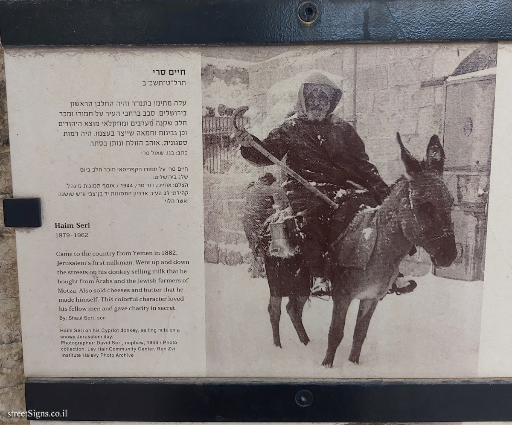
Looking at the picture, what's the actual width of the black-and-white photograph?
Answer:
6.4 inches
